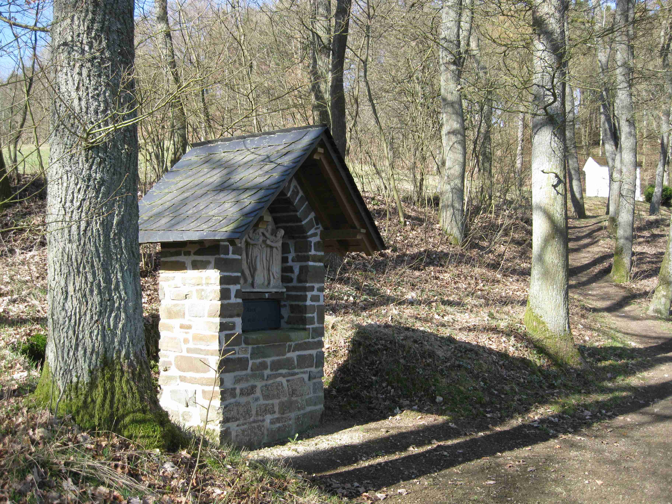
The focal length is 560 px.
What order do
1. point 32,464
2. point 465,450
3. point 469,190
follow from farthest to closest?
1. point 469,190
2. point 465,450
3. point 32,464

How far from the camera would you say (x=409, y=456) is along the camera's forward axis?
6.43 m

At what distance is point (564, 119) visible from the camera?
10148 millimetres

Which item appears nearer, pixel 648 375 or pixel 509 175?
pixel 648 375

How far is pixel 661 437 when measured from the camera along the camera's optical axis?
7.46 metres

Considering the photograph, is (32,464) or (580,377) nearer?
(32,464)

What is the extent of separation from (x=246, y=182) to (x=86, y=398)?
113 inches

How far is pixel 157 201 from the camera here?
22.0ft

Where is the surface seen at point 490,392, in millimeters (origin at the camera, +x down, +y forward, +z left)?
(2170, 8680, -2384)

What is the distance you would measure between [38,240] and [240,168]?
577cm

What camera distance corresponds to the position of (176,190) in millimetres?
6801

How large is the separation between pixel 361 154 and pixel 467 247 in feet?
13.7

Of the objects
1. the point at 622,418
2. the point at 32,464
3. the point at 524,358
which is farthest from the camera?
the point at 524,358

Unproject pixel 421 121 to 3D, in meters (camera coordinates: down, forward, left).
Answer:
(-3.78, 16.23, -2.46)

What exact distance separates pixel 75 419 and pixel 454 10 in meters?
13.3

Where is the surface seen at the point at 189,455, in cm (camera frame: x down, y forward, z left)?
(162, 446, 117)

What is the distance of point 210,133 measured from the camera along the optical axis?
12.5 metres

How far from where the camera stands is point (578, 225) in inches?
1030

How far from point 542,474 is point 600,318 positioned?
353 inches

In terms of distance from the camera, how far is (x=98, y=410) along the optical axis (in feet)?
13.8

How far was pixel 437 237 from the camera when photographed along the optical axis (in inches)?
634

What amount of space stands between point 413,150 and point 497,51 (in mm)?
4360

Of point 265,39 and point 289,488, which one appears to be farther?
point 265,39
